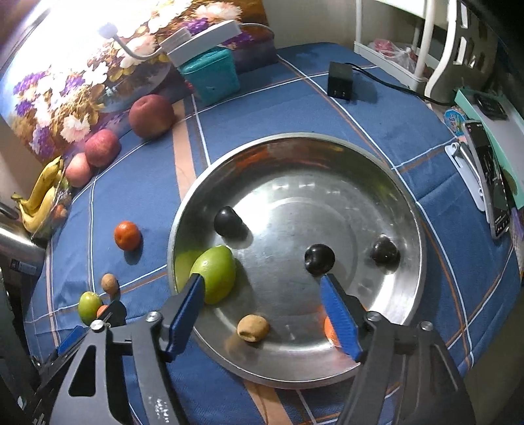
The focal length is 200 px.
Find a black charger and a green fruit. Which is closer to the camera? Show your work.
Black charger: at (341, 73), depth ≈ 21.6 cm
Green fruit: at (215, 264), depth ≈ 16.2 cm
Depths: 16.2 < 21.6
Answer: green fruit
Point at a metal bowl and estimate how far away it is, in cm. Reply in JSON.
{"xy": [299, 189], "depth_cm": 20.6}
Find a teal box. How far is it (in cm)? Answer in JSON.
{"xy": [212, 74], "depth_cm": 23.7}
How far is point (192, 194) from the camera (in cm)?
18.9
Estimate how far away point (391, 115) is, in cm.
22.2
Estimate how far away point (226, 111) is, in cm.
27.0
